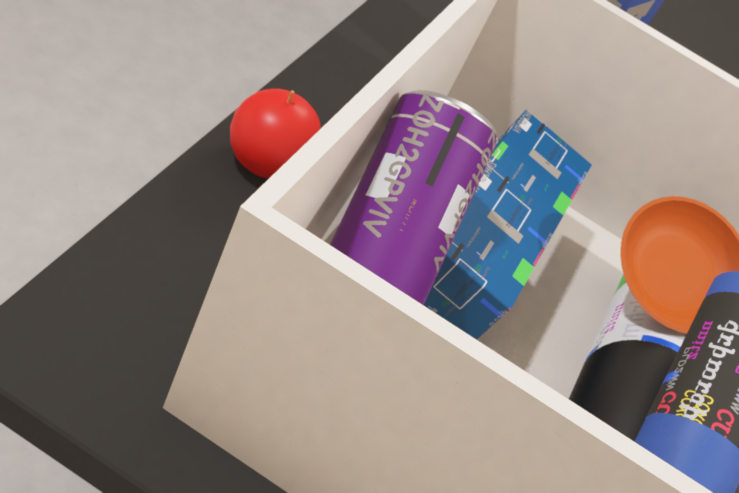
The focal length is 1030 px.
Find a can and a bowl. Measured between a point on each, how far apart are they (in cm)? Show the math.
Can: at (416, 190), depth ≈ 59.3 cm
Bowl: at (676, 256), depth ≈ 69.1 cm
Gap across the image ≈ 18.3 cm
Depth gap = 69.1 − 59.3 = 9.8 cm
Total distance = √(gap across the image² + depth gap²) = √(18.3² + 9.8²) = 20.8 cm
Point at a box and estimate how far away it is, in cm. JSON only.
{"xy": [506, 225], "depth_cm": 69.6}
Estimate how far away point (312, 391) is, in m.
0.531
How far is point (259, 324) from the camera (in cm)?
52.2
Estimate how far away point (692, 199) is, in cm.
69.0
